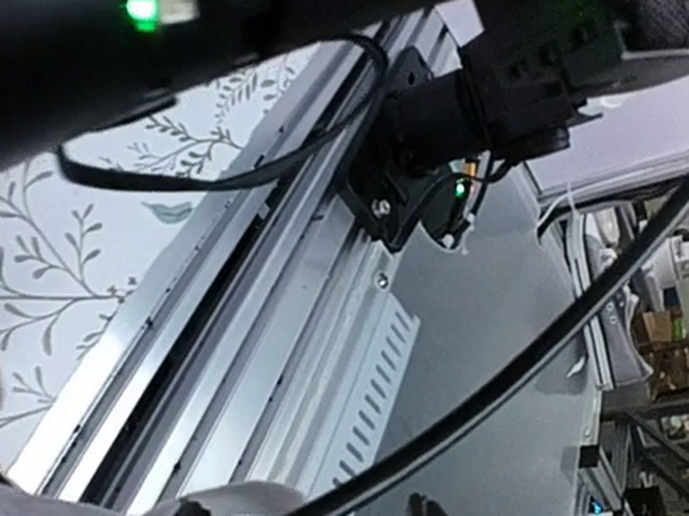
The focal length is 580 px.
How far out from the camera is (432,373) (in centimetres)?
39.6

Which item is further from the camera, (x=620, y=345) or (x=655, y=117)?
(x=620, y=345)

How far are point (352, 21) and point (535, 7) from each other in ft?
0.129

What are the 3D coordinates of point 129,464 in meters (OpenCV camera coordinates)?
(-0.084, 0.083, 0.209)

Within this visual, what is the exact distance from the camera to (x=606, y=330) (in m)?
0.681

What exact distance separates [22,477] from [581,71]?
0.682ft

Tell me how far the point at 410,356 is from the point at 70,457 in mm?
237

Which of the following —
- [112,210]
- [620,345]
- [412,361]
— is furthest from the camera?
[620,345]

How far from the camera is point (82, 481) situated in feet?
0.627

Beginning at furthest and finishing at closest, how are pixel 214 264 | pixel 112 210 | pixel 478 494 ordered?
pixel 478 494 → pixel 214 264 → pixel 112 210

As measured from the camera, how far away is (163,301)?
0.785 ft

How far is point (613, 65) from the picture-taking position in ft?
0.298

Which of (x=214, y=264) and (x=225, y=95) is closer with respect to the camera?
(x=214, y=264)

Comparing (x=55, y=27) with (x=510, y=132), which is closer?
(x=55, y=27)

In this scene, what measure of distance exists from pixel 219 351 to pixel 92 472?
8.4cm

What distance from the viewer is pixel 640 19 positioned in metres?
0.087

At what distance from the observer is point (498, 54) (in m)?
0.112

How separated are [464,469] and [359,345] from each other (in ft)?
0.501

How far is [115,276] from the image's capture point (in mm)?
223

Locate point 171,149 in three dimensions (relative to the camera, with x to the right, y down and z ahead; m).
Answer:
(-0.081, -0.051, 0.259)

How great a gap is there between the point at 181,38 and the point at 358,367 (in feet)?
0.922

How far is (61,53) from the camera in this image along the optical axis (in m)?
0.056

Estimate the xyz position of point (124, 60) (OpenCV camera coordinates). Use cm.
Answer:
(-2.6, -2.4, 6.3)
